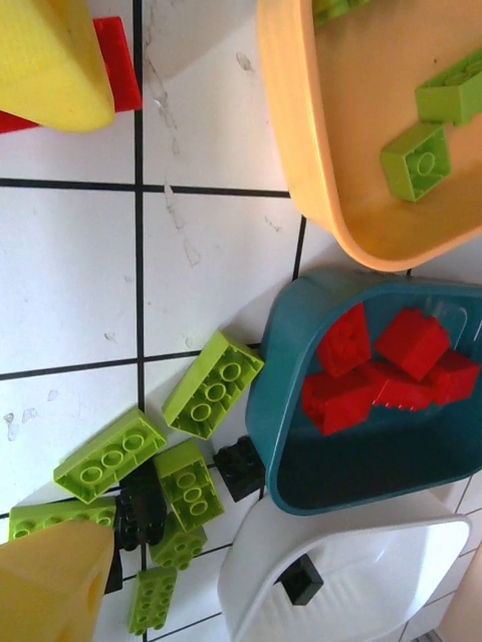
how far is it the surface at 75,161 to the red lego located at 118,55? ~50 mm
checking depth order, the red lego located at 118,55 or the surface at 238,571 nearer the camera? The red lego located at 118,55
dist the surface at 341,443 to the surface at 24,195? ~283 mm
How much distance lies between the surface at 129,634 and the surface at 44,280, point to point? ~328 mm
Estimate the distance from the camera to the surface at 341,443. ~326 mm
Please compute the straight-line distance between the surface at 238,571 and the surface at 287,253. ~261 mm
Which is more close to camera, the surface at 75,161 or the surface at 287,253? The surface at 75,161
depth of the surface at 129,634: ~344 mm
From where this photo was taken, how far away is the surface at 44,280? ~199 mm
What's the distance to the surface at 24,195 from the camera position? ~180 mm
